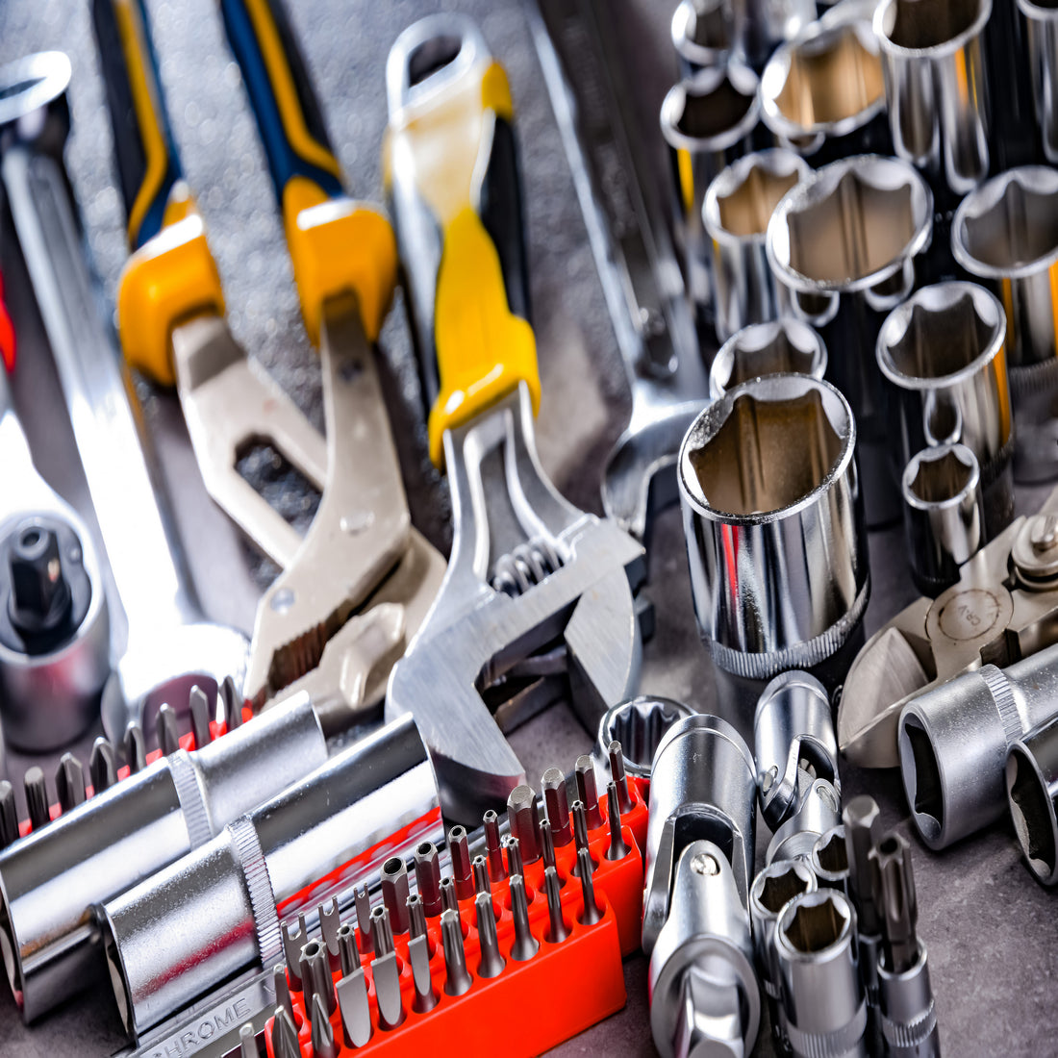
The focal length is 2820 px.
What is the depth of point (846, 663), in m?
0.568
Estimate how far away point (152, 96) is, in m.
0.674
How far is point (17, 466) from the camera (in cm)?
63.1
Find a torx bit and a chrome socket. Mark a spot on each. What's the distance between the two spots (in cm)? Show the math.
Torx bit: pixel (521, 922), depth ≈ 52.9 cm
Chrome socket: pixel (856, 285), depth ≈ 57.6 cm
Gap in the image plane ≈ 14.1 cm
Depth gap = 57.6 - 52.9 = 4.7 cm
Distance = sqrt(gap in the image plane^2 + depth gap^2) = sqrt(14.1^2 + 4.7^2) = 14.9 cm
